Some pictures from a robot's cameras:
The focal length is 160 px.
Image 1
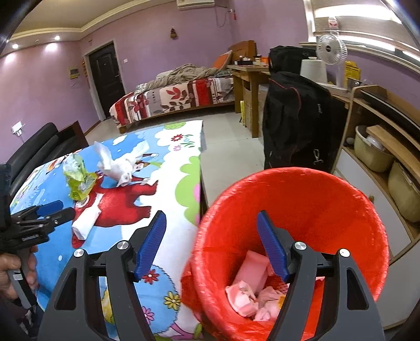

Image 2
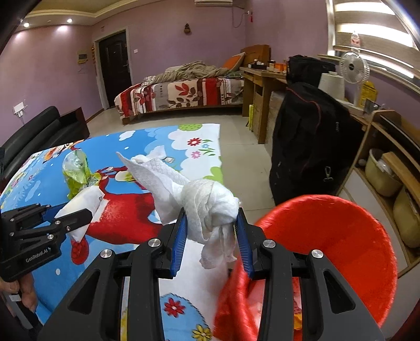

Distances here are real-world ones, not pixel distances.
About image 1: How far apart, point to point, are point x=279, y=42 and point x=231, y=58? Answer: approx. 65.7 in
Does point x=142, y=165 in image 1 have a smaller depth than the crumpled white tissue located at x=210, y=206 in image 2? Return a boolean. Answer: false
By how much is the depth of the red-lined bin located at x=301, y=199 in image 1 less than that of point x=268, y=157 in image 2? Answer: 45.5 in
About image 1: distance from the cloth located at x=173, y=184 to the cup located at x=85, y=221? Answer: approx. 7.5 in
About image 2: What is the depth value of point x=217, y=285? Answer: approx. 6.3 in
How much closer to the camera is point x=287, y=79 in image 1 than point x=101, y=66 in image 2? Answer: 84.4 in
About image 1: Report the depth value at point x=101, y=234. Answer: approx. 8.8 in
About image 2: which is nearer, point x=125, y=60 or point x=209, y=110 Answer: point x=209, y=110
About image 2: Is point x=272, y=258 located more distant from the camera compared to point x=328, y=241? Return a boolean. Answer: false
